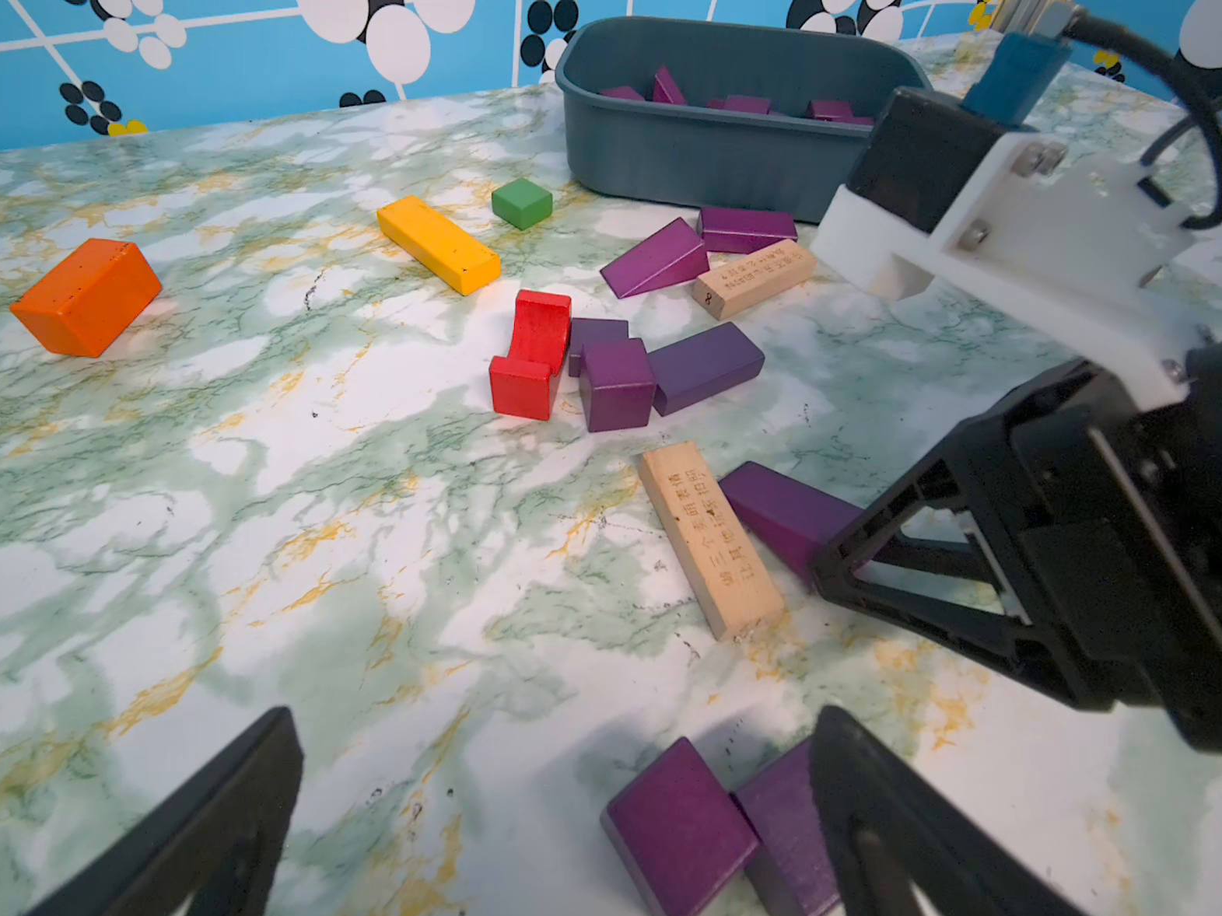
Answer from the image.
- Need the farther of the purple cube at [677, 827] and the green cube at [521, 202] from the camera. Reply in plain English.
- Of the purple cube at [677, 827] and the green cube at [521, 202], the one with the larger depth is the green cube.
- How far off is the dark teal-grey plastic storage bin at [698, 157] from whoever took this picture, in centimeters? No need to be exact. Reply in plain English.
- The range from the camera to the dark teal-grey plastic storage bin at [698, 157] is 34 cm.
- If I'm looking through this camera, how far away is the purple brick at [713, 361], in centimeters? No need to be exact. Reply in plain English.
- The depth of the purple brick at [713, 361] is 26 cm.
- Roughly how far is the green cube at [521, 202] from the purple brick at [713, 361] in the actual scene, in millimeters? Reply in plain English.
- The estimated distance from the purple brick at [713, 361] to the green cube at [521, 202] is 173 mm.
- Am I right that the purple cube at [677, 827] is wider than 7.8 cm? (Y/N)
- N
